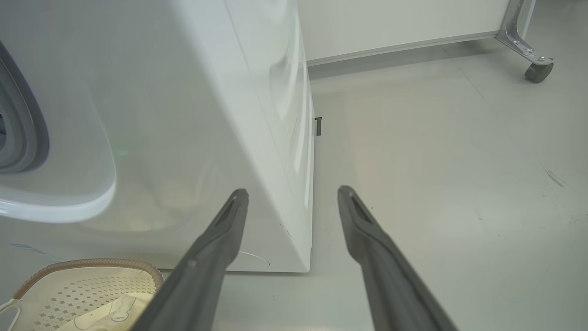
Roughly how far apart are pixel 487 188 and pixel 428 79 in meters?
0.384

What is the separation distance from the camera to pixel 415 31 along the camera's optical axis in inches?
24.17

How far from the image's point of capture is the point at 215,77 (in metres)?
0.120

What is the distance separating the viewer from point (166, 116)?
136 mm

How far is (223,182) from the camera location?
18.6 centimetres

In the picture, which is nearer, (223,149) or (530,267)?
(223,149)

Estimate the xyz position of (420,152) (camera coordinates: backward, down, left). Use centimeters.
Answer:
(-49.8, -2.9, -28.2)

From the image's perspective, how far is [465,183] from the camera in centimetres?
43.0

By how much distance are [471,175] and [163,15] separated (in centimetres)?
54.2

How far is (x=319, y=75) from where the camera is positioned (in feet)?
2.581

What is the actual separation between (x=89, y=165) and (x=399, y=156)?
526 mm

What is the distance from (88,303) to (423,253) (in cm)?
59.6

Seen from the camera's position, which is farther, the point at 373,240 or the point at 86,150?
the point at 86,150

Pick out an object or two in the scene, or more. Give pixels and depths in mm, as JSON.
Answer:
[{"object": "caster wheel", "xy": [538, 71], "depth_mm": 544}, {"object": "washing machine", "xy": [183, 115], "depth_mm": 135}, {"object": "basket", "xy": [87, 264], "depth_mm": 320}]

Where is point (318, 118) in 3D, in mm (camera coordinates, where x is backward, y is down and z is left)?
(-638, -132, -70)

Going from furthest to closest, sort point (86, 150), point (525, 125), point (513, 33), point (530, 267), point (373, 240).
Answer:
1. point (513, 33)
2. point (525, 125)
3. point (530, 267)
4. point (86, 150)
5. point (373, 240)

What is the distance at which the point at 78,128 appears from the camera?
0.177 m

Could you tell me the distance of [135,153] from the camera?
165 mm
